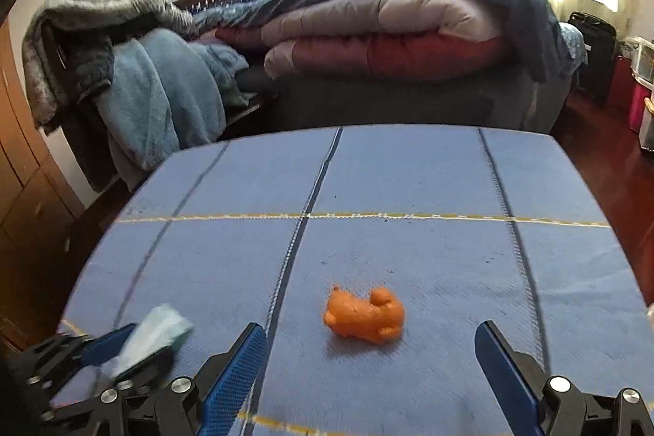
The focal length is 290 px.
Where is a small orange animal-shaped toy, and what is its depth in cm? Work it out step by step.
Pixel: (365, 311)
Edge pixels: (325, 308), (404, 319)
Apparent size = √((404 - 325)² + (319 - 308)²) = 80 px
Physical size ≈ 4.2 cm
Depth = focal length × physical size / apparent size = 290 × 4.2 / 80 = 15.2 cm
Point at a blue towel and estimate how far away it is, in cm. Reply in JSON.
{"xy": [159, 103], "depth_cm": 40.2}
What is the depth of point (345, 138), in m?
0.310
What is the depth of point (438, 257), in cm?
18.9
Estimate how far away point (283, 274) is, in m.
0.194
